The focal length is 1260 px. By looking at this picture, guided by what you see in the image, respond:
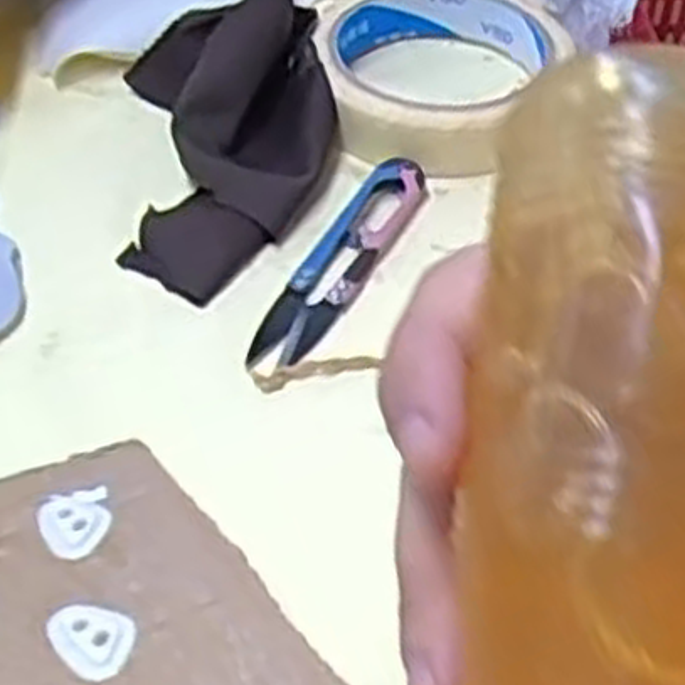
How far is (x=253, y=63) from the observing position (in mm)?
439

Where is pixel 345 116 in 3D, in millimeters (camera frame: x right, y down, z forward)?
(1, -80, 444)

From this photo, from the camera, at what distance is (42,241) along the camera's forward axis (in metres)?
0.407

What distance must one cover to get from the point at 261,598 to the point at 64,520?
6.1 centimetres

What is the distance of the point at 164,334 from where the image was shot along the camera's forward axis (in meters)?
0.391

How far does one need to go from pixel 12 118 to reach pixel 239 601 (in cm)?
23.4

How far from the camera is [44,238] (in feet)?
1.340

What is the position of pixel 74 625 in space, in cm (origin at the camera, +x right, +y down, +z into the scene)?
(-6.0, 6.3, 28.6)

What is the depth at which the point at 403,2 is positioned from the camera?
0.478m

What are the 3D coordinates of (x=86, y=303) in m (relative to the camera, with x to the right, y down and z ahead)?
(-0.079, -0.012, 0.391)

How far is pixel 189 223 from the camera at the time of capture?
41.5 centimetres

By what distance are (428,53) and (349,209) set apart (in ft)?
0.362

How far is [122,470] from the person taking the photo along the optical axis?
1.120 feet

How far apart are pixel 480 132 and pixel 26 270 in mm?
157

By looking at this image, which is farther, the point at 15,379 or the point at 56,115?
the point at 56,115

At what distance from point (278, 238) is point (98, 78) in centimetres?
11.1

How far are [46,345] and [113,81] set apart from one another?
0.432 ft

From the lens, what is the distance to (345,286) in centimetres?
39.7

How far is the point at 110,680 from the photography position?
27.2 cm
